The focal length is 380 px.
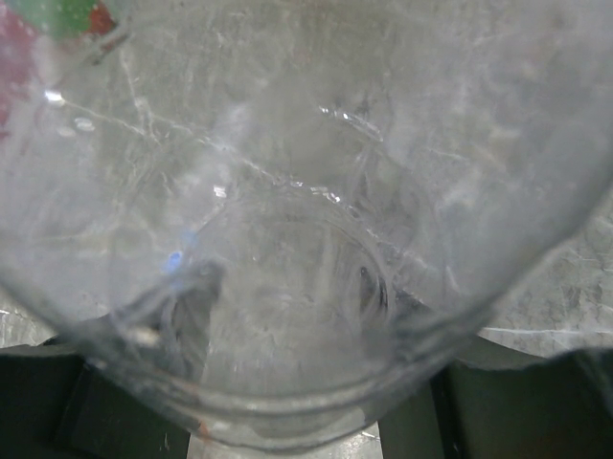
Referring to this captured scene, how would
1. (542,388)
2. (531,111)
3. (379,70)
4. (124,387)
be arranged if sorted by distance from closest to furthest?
(542,388) → (124,387) → (531,111) → (379,70)

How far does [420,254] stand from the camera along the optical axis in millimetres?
248

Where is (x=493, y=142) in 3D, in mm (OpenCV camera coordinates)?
(131, -62, 258)

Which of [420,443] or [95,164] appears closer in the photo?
[420,443]

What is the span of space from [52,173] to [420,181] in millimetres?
307

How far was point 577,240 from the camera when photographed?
0.222 metres

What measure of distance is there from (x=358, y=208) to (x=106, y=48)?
0.968ft

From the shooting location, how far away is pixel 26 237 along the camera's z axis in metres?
0.307

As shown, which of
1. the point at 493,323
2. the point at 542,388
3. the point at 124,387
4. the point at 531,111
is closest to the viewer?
the point at 542,388

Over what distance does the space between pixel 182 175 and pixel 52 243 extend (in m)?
0.121

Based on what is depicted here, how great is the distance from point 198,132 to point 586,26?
11.84 inches

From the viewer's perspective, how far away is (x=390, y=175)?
0.861 ft

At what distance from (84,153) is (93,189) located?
3.8 cm

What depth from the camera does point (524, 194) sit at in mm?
246

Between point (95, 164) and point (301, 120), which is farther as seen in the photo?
point (95, 164)

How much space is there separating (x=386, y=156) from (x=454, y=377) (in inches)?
8.69

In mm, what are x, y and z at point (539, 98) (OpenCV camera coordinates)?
(165, -93, 260)

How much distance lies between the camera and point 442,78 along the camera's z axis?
27.4 centimetres

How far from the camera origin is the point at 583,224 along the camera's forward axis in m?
0.227

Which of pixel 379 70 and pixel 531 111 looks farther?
pixel 379 70

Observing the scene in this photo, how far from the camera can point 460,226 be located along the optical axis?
247mm

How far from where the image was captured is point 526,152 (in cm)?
25.4

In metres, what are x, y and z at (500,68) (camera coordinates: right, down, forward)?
(0.141, -0.118, 0.268)
